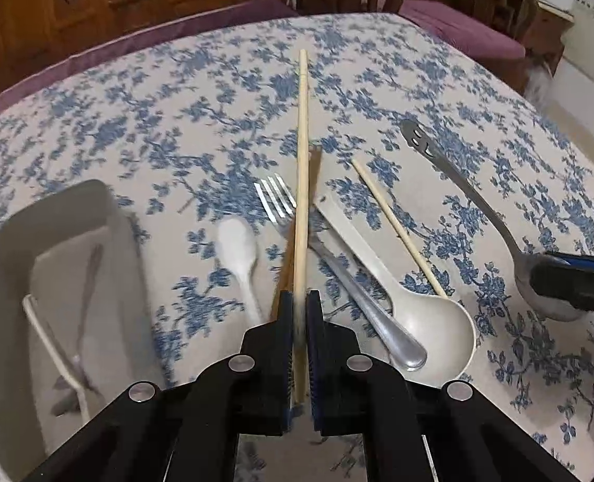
**What's the camera's distance to the fork located at (274,200)? [millimetres]**
261 millimetres

**So how far away from us is the bench located at (464,29) in this picture? [millimetres]**
795 millimetres

**Find the distance between the white ladle located at (426,325) and the camera. [millimetres]**
191 millimetres

**Could you check if pixel (112,389) is closer to the camera than 70 millimetres? Return a boolean.**
false

**Say the depth of pixel (550,46). [millimetres]**
990 millimetres

**depth from camera for pixel (322,465)
[millimetres]**
154 millimetres

**Given pixel (210,415) and pixel (250,232), return the one closer to the camera.**
pixel (210,415)

